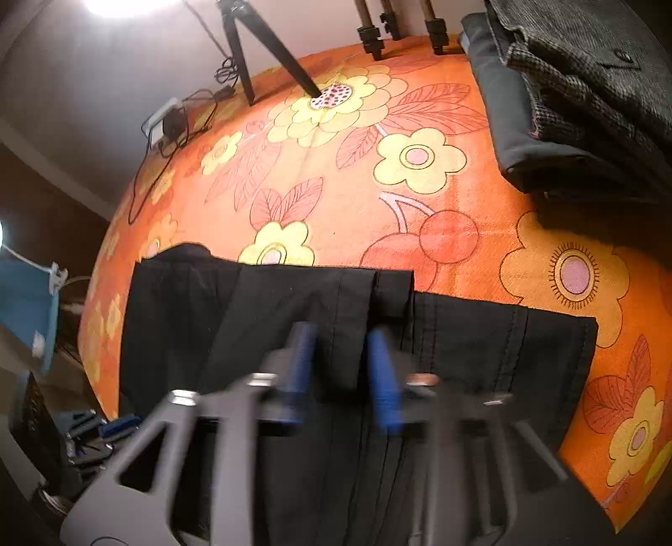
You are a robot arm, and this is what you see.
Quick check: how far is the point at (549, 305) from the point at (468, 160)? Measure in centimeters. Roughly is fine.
11
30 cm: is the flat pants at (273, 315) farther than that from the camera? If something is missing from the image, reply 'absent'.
No
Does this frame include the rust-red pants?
No
